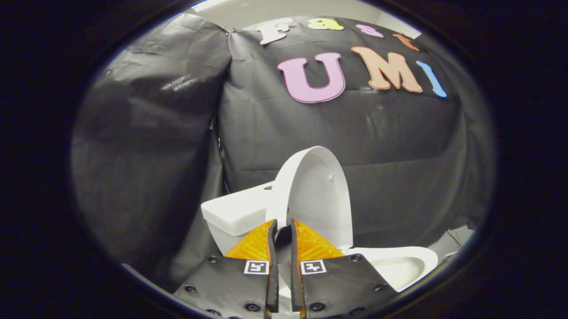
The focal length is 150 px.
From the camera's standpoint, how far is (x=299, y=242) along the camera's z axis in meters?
0.10

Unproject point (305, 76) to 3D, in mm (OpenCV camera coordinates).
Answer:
(84, -452, 530)

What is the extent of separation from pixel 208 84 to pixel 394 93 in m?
0.81

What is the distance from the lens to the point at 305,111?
0.56 m

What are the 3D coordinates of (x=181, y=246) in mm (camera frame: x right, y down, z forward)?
(-337, 297, 298)

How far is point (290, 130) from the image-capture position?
0.58m

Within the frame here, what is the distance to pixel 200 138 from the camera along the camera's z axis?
0.48 meters

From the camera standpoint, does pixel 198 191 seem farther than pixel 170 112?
Yes

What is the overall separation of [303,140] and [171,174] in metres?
0.50

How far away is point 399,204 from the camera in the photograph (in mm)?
493

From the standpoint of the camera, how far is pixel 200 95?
45.0 centimetres

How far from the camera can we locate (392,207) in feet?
1.65

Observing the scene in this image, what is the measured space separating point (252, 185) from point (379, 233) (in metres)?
0.67

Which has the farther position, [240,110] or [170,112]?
[240,110]

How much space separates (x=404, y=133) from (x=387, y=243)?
2.089ft

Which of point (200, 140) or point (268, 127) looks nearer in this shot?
point (200, 140)

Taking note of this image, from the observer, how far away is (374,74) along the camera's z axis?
0.42 meters
